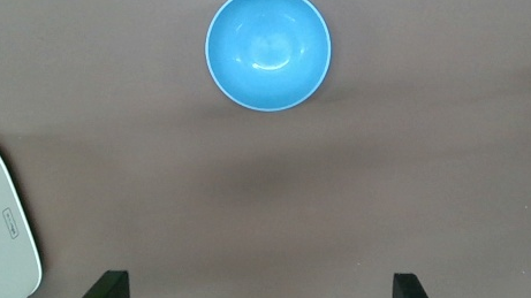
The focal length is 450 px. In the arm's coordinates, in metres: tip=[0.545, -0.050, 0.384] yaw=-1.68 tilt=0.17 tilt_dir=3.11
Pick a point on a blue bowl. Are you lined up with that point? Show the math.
Blue bowl: at (268, 43)
Spot straight below the gripper: (277, 87)
Offset right in the image ≈ -0.009 m
Offset up in the image ≈ 0.050 m
Image right, in the arm's axes = (cos(yaw), sin(yaw)) = (cos(-1.68), sin(-1.68)) = (-0.109, -0.994)
Image up, in the arm's axes = (-sin(yaw), cos(yaw)) = (0.994, -0.109)
Move = offset right * image right + offset up * image up = -0.009 * (-0.109, -0.994) + 0.050 * (0.994, -0.109) = (0.051, 0.003) m
Target = tip + move = (0.545, -0.050) + (0.051, 0.003) = (0.596, -0.047) m
Distance to move = sqrt(0.051^2 + 0.003^2) = 0.051 m
Lined up (within 0.02 m)? 0.051 >= 0.02, so no
